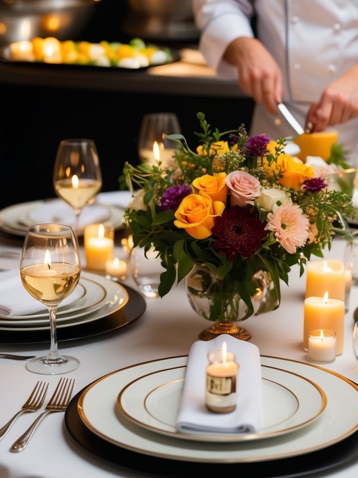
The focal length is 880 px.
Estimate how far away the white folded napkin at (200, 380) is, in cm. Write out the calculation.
Edge pixels: (221, 335), (220, 434)
Physical span ≈ 10.2 cm
Span in the image = sqrt((221 - 220)^2 + (434 - 335)^2) = 99 px
Distance from the camera = focal length * physical span / span in the image = 880 * 10.2 / 99 = 90.7 cm
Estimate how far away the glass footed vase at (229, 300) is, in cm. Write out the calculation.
Edge pixels: (185, 283), (270, 283)
Physical span ≈ 11.2 cm
Span in the image = 270 - 185 = 85 px
Distance from the camera = focal length * physical span / span in the image = 880 * 11.2 / 85 = 116.0 cm
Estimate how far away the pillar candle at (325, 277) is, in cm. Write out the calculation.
Edge pixels: (330, 258), (331, 298)
Physical span ≈ 5.7 cm
Span in the image = sqrt((331 - 330)^2 + (298 - 258)^2) = 40 px
Distance from the camera = focal length * physical span / span in the image = 880 * 5.7 / 40 = 125.4 cm
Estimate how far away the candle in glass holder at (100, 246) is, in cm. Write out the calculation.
Edge pixels: (98, 223), (98, 273)
Physical span ≈ 8.3 cm
Span in the image = 273 - 223 = 50 px
Distance from the camera = focal length * physical span / span in the image = 880 * 8.3 / 50 = 146.1 cm
